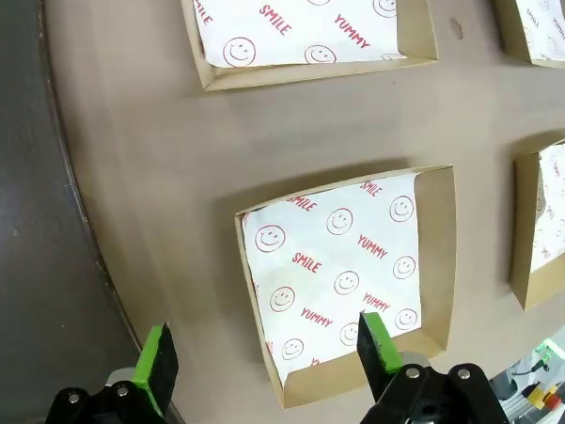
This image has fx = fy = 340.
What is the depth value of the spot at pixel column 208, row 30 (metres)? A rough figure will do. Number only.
0.17
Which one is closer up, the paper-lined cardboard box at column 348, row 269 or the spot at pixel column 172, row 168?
spot at pixel column 172, row 168
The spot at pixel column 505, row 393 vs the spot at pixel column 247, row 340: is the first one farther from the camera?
Yes
